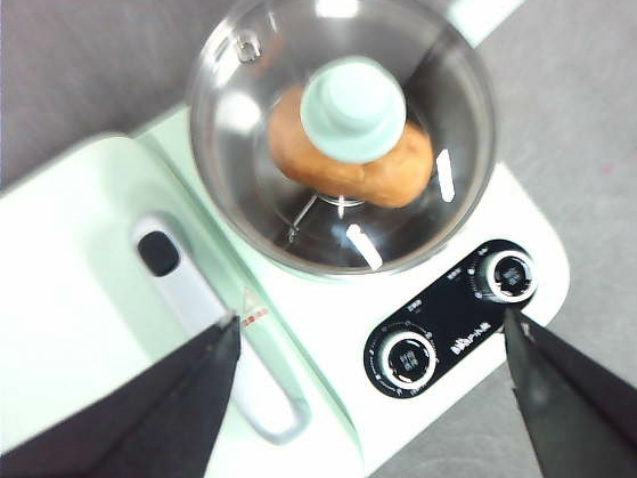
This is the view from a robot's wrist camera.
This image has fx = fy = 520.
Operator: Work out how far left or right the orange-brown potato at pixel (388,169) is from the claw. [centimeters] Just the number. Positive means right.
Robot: 0.7
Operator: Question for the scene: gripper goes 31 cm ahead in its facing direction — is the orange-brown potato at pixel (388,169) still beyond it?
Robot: No
